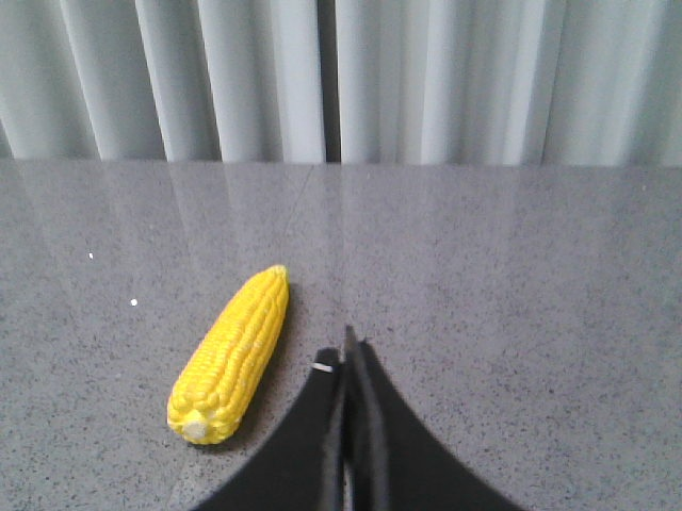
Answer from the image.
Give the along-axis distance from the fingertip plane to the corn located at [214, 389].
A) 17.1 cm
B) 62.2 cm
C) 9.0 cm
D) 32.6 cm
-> A
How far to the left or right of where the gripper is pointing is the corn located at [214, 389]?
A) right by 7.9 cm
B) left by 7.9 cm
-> B
